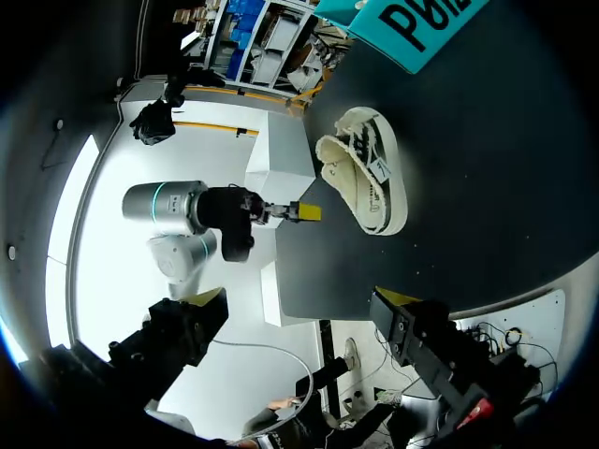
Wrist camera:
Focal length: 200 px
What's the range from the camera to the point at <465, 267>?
181 millimetres

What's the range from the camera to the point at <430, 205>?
240 millimetres

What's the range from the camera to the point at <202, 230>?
309 millimetres

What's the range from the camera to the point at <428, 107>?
229 millimetres

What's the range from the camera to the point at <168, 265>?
302 millimetres

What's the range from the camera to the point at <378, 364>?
1069 millimetres

